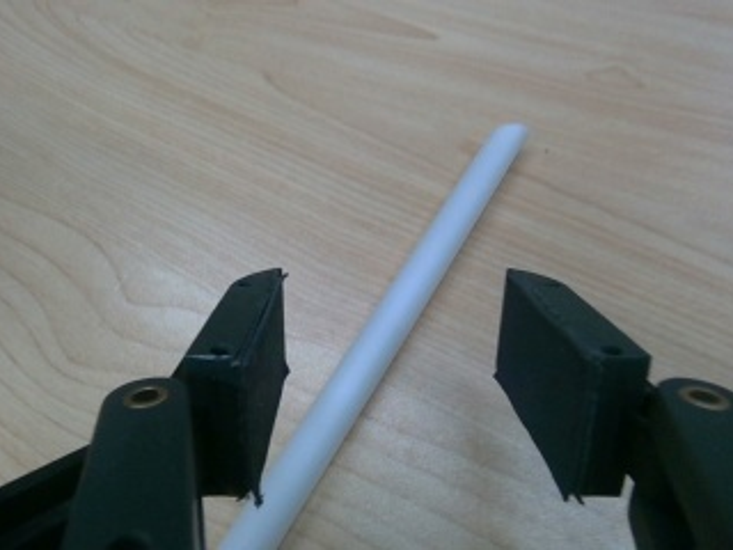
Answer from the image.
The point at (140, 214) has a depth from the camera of 17.7 centimeters.
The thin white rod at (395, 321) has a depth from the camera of 14.3 centimeters.
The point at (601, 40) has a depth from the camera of 20.4 centimeters.
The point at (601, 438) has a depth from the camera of 7.4 centimeters.
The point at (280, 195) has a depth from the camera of 17.6 centimeters.
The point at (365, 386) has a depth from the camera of 13.6 centimeters.
